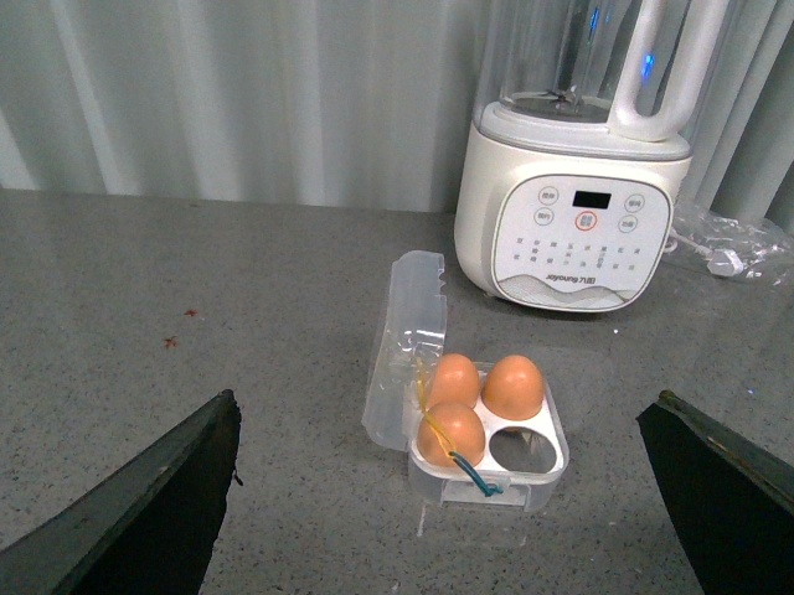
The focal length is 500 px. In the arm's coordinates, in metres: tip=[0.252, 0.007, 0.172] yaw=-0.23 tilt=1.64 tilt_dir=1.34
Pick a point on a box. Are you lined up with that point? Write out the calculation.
Box: pixel (546, 469)
Spot straight below the gripper: below the picture
Offset right in the picture ≈ 0.088 m
Offset up in the picture ≈ 0.143 m
Picture right, in the arm's axes = (cos(yaw), sin(yaw)) = (cos(-0.23), sin(-0.23)) = (0.974, -0.228)
Picture up, in the arm's axes = (-sin(yaw), cos(yaw)) = (0.228, 0.974)
Move = offset right × picture right + offset up × picture up = 0.088 × (0.974, -0.228) + 0.143 × (0.228, 0.974) = (0.118, 0.119) m
New position = tip + move = (0.252, 0.007) + (0.118, 0.119) = (0.370, 0.126) m
Length of the move = √(0.118² + 0.119²) = 0.168 m
Lined up (within 0.02 m)? 0.168 ≥ 0.02, so no
